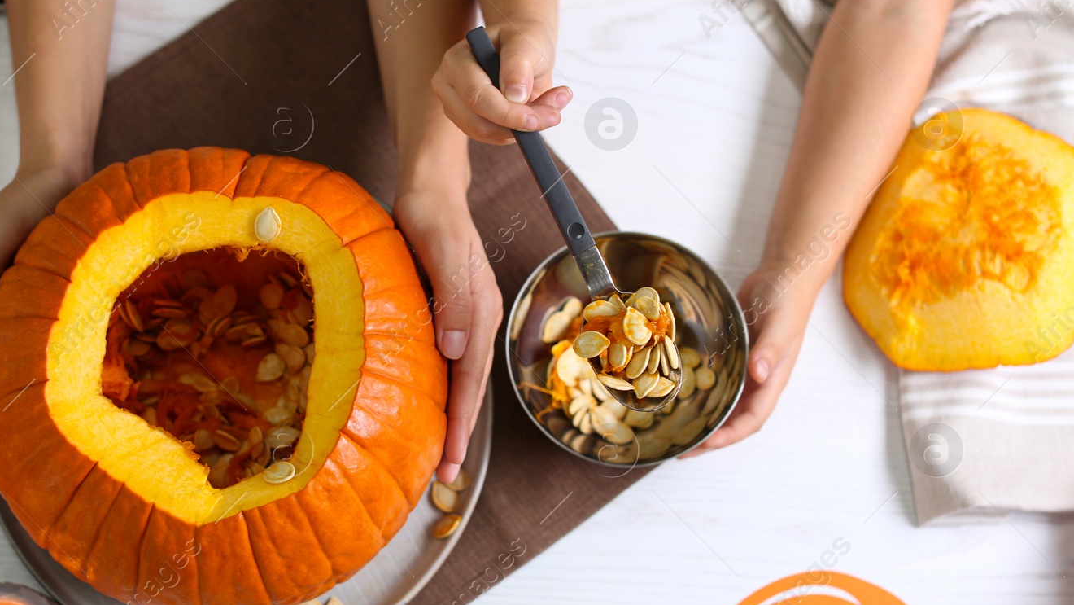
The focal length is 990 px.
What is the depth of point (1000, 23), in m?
0.716
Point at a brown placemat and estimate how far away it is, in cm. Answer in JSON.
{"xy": [342, 124], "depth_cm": 68.6}
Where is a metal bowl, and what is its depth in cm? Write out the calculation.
Position in the image: (693, 331)
Endpoints: (508, 339), (745, 349)
Size in pixels = sqrt((745 - 508)^2 + (349 - 339)^2) = 237 px
Physical size: about 15.3 cm
Distance from the camera = focal length * physical size / size in pixels = 990 * 15.3 / 237 = 63.9 cm
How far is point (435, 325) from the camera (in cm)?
56.3
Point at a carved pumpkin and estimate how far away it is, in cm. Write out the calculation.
Position in the image: (167, 475)
Endpoints: (124, 597), (296, 159)
Size in pixels = sqrt((296 - 124)^2 + (597 - 159)^2) = 471 px
Physical size: about 24.4 cm
Distance from the camera = focal length * physical size / size in pixels = 990 * 24.4 / 471 = 51.3 cm
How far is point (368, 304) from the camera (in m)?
0.513
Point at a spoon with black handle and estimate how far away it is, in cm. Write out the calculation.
Position in the image: (566, 221)
Endpoints: (478, 28), (652, 410)
Size in pixels = sqrt((652 - 478)^2 + (410 - 28)^2) = 420 px
Physical size: about 23.8 cm
Distance from the camera = focal length * physical size / size in pixels = 990 * 23.8 / 420 = 56.1 cm
